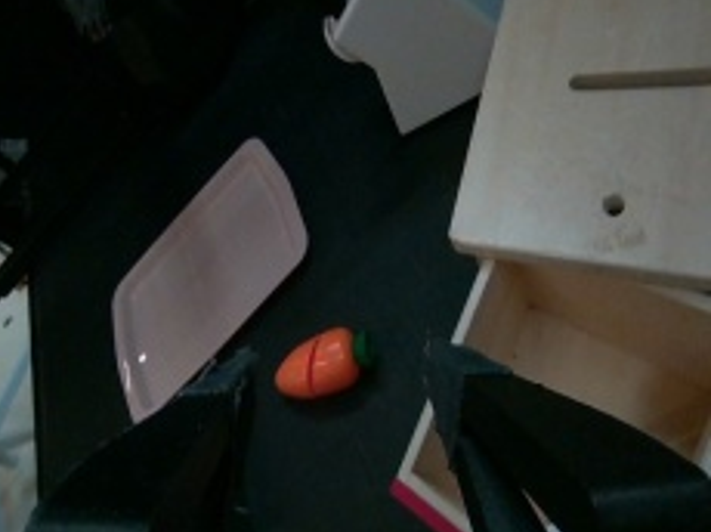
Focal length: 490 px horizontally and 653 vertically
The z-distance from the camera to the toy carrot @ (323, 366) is 355 mm.
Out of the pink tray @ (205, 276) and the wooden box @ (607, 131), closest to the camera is the wooden box.
